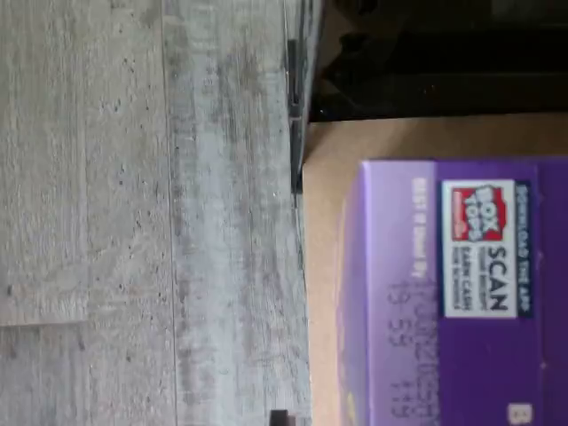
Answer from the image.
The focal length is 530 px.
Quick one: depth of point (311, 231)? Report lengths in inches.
11.9 inches
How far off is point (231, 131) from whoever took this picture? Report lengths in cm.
37.7 centimetres
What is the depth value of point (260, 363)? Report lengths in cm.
36.6 centimetres
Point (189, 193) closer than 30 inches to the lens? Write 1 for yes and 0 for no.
1
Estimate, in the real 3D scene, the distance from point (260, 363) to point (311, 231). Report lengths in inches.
4.6 inches
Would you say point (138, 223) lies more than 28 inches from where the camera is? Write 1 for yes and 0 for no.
0
